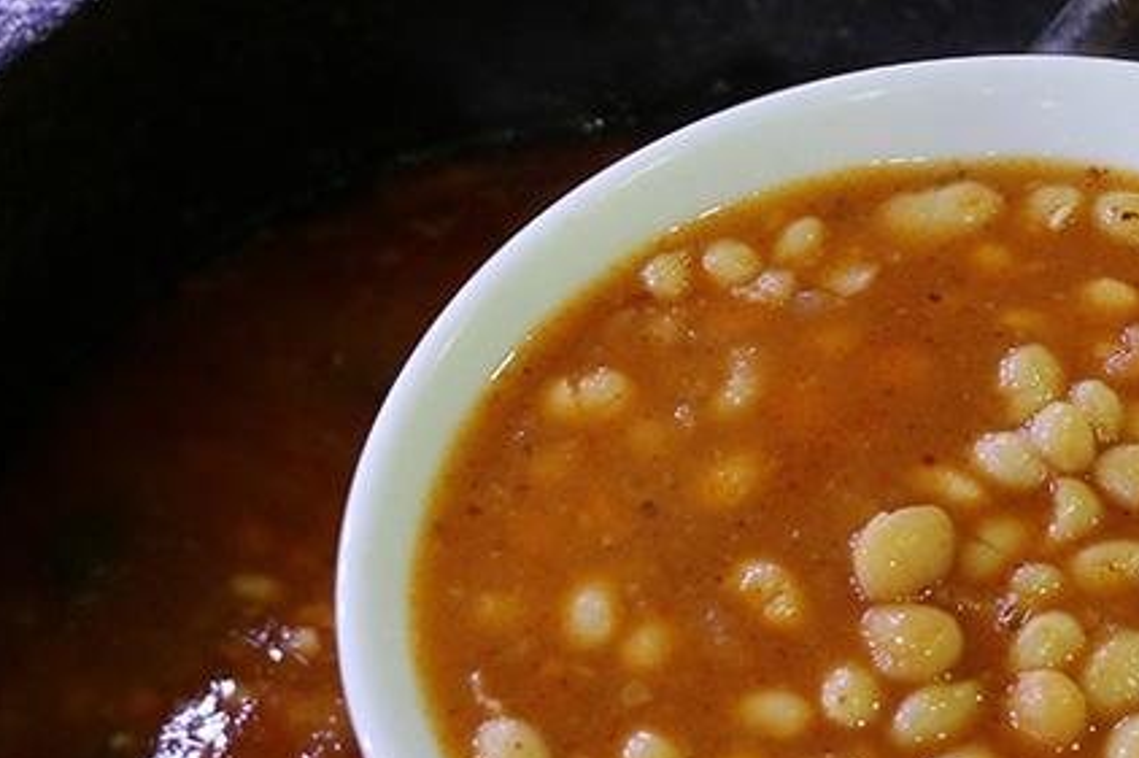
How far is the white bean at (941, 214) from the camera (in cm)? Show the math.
Edge pixels: (883, 227), (1003, 195)
Physical span ≈ 2.1 cm
Span in pixels = sqrt((1003 - 883)^2 + (227 - 195)^2) = 124 px
Focal length ≈ 5320 px
Depth = focal length * physical span / span in pixels = 5320 * 2.1 / 124 = 90.1 cm
